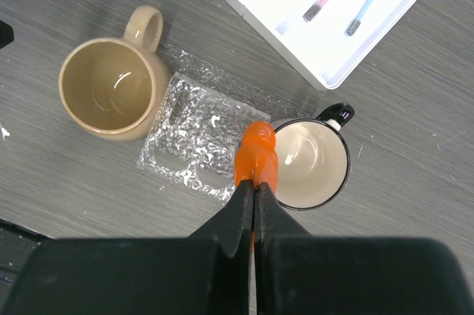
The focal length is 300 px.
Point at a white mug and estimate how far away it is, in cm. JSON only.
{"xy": [325, 147], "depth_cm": 30.4}
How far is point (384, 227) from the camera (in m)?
0.415
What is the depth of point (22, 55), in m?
0.342
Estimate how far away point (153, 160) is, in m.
0.301
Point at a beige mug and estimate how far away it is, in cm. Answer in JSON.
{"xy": [115, 74], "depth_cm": 32.5}
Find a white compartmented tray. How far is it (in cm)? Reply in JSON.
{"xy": [272, 2], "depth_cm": 35.9}
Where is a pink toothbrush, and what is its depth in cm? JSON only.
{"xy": [313, 11], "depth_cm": 36.6}
